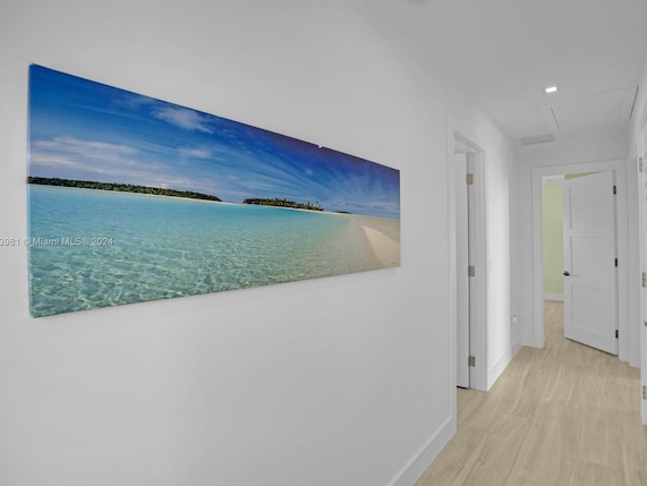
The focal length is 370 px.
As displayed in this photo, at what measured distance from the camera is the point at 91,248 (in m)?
0.84

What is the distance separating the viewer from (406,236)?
6.75 feet

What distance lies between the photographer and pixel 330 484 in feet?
5.01

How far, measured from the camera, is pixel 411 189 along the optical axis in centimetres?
213

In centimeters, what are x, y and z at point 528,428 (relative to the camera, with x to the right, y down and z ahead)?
(148, 134, 266)

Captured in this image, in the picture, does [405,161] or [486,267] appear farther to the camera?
[486,267]

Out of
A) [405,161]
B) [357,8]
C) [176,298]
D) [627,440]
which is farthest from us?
[627,440]

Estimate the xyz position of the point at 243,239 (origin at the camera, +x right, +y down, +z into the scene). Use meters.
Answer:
(-0.25, -0.01, 1.17)

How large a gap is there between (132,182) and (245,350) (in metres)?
0.61

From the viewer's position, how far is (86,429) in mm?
862

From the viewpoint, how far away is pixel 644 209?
2.61m

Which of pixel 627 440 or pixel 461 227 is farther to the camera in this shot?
pixel 461 227

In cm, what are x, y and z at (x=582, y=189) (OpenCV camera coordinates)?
(319, -65, 453)

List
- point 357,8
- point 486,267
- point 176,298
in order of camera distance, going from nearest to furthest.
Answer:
point 176,298, point 357,8, point 486,267

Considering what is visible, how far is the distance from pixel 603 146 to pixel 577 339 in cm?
236

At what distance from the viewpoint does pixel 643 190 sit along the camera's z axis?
2625 mm

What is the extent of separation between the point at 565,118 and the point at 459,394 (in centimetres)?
282

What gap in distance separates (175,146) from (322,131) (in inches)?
26.2

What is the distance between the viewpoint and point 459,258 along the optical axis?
3.39m

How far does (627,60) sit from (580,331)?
3.39 meters

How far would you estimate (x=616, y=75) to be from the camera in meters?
2.67

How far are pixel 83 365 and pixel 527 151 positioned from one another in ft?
16.6

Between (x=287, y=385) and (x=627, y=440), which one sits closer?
(x=287, y=385)
